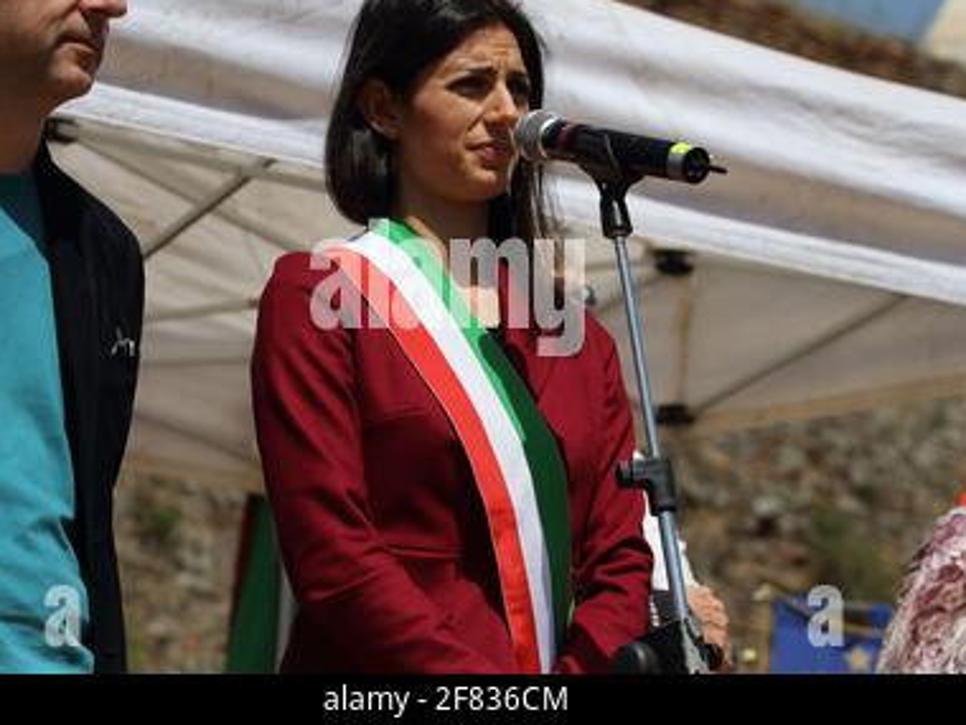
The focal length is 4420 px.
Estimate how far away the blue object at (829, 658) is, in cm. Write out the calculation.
Edge pixels: (770, 633), (882, 639)
True span across the line of sight ≈ 29.9 cm
Apparent span = √((882 - 770)² + (639 - 633)²) = 112 px
Depth = focal length × true span / apparent span = 4420 × 29.9 / 112 = 1180.0 cm
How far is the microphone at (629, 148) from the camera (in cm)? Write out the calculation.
Edge pixels: (517, 125), (728, 172)
True span across the line of sight ≈ 28.7 cm
Apparent span = √((728 - 517)² + (172 - 125)²) = 216 px
Depth = focal length × true span / apparent span = 4420 × 28.7 / 216 = 587.3 cm
